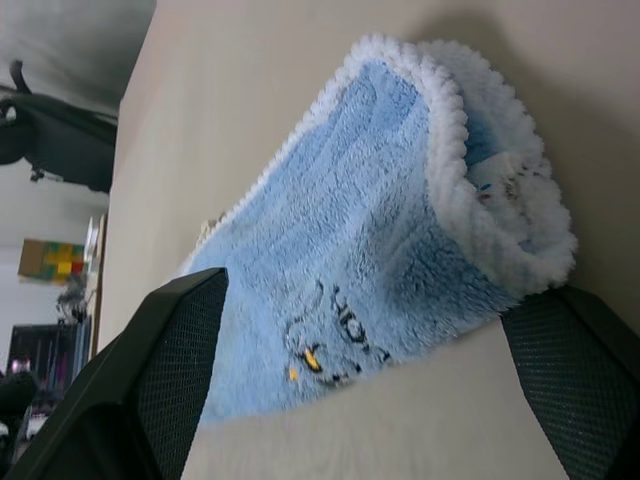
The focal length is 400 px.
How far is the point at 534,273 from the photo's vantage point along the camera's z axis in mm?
75

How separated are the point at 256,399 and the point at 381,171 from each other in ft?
0.392

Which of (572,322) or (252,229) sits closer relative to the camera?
(572,322)

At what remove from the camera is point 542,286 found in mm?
75

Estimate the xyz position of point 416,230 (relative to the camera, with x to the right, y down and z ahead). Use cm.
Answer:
(2.5, -0.2, 9.7)

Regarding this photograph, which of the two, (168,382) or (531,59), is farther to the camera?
(531,59)

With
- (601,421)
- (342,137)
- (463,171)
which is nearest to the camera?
(601,421)

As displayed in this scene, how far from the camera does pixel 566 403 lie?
71mm

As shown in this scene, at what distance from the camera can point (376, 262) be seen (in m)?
0.106

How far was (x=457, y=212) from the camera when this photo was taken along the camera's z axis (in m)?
0.083

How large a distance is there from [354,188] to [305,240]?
2.8 centimetres

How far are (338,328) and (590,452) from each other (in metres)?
0.067

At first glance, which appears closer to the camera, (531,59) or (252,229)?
(531,59)

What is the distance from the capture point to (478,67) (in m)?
0.098

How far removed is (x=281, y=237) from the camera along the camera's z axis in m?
0.153

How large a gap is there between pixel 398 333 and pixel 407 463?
5.2cm

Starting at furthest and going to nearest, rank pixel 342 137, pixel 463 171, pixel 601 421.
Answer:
1. pixel 342 137
2. pixel 463 171
3. pixel 601 421

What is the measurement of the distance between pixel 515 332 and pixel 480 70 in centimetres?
6.4

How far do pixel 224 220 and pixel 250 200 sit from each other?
2.7cm

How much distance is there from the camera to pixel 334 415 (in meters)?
0.155

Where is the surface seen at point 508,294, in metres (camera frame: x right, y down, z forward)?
(0.039, 0.011, 0.079)

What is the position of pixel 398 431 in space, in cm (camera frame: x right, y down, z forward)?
(2.7, 6.3, 12.8)

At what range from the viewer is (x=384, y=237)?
107 millimetres
